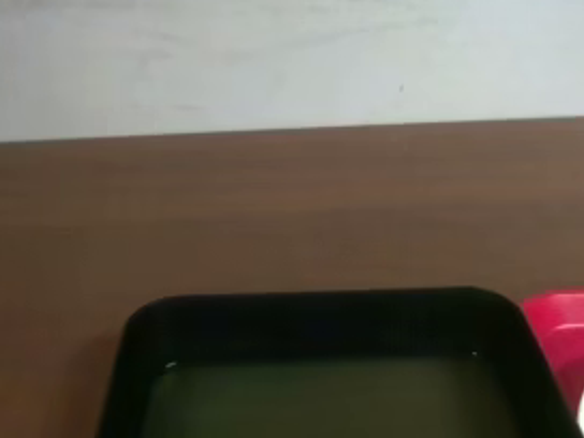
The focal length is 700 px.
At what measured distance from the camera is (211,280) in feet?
1.412

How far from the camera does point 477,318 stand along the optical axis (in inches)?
13.62

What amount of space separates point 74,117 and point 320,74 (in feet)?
0.712

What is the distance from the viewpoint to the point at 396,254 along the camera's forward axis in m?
0.451

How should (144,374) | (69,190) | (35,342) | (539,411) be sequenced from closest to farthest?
(539,411)
(144,374)
(35,342)
(69,190)

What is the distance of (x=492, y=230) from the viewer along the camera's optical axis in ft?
1.559

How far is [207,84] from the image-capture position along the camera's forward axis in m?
0.603

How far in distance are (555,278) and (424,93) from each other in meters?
0.250

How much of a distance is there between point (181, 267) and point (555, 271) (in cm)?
23.3

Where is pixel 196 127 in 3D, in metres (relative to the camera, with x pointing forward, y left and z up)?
(0.621, 0.085, 0.081)

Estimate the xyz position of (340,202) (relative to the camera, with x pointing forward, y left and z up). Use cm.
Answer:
(51.2, -3.5, 1.2)

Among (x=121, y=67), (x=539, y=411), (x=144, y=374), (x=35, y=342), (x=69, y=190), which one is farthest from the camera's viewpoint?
(x=121, y=67)

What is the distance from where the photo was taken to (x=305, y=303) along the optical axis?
0.346m

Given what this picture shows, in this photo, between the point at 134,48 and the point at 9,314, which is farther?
the point at 134,48

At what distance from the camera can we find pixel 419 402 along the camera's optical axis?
33.3 centimetres

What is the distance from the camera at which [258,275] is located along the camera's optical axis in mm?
434

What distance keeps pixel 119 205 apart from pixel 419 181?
0.228 metres

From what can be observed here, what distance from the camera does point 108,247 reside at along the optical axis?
46.5 centimetres

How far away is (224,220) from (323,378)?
177 mm

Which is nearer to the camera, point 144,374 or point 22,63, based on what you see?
point 144,374

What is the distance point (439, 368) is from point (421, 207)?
0.173 m

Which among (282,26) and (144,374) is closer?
(144,374)

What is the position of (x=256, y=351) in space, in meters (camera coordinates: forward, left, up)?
(0.355, 0.018, -0.067)
